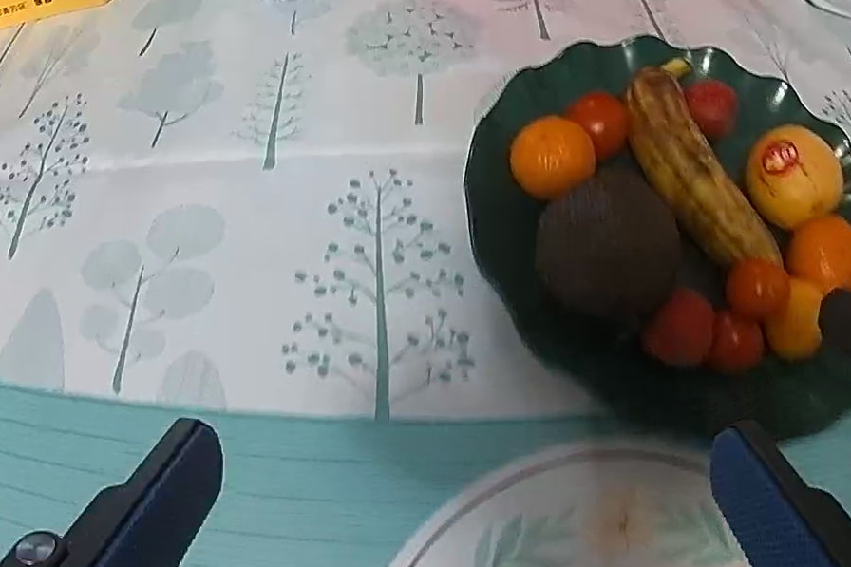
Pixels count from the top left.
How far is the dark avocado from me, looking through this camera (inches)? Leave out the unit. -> 8.5
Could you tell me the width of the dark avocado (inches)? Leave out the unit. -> 2.3
